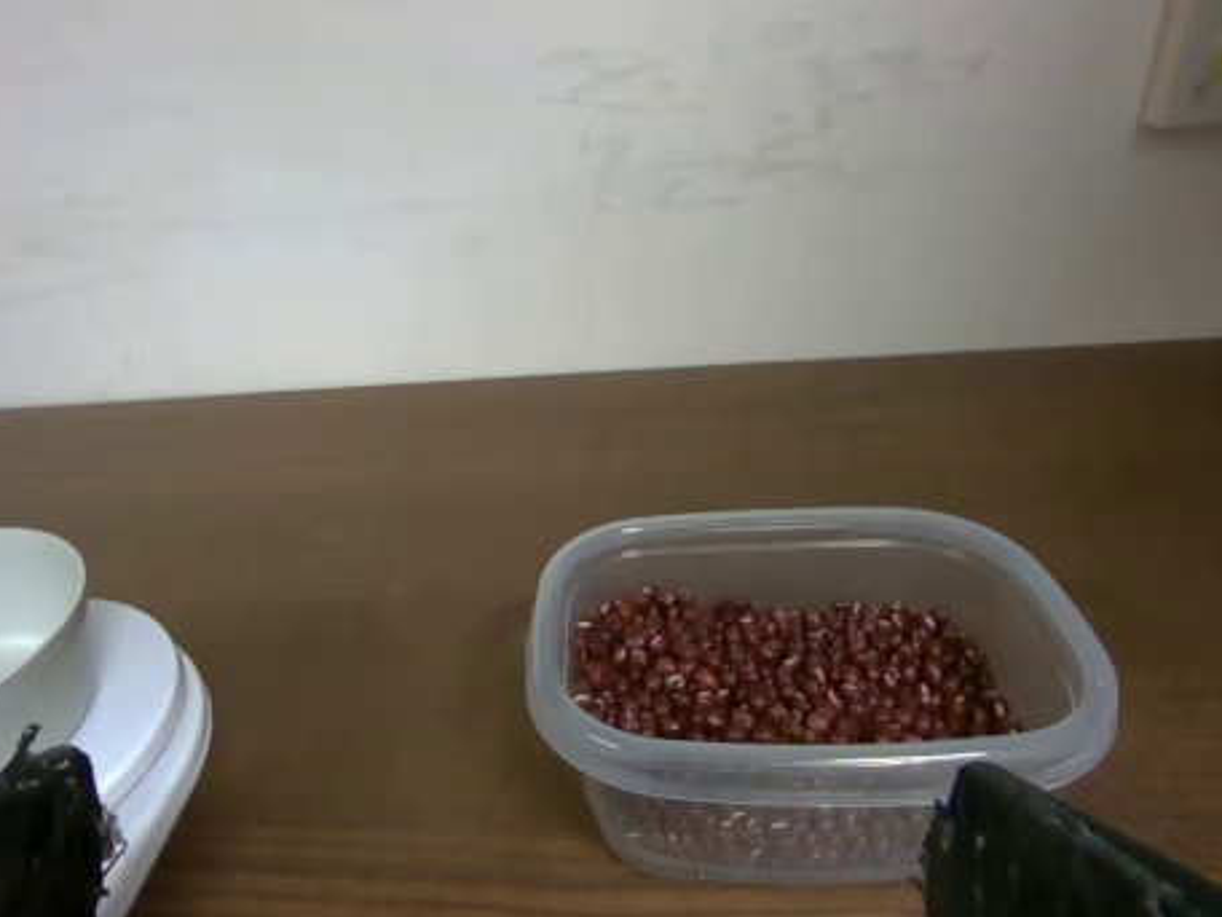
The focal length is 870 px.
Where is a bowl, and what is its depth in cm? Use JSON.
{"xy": [724, 813], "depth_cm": 23.9}
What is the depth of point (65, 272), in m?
0.61
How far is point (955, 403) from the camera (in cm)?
53.8
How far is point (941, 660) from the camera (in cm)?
28.6
